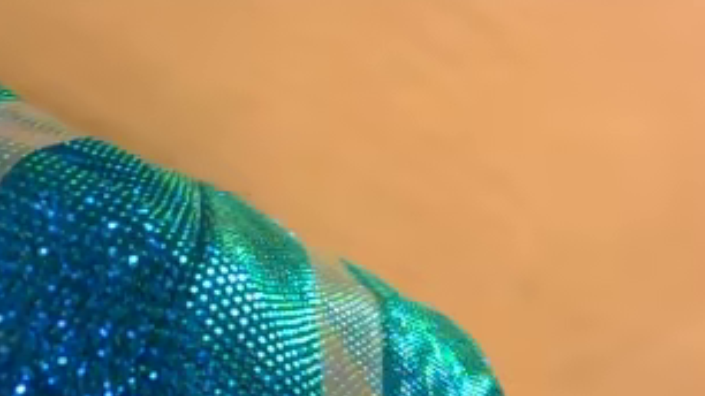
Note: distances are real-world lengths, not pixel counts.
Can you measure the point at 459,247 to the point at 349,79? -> about 0.134 metres
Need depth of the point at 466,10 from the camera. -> about 0.359 metres
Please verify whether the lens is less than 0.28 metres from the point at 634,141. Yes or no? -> no
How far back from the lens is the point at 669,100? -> about 0.385 metres
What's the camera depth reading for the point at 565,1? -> about 0.354 metres
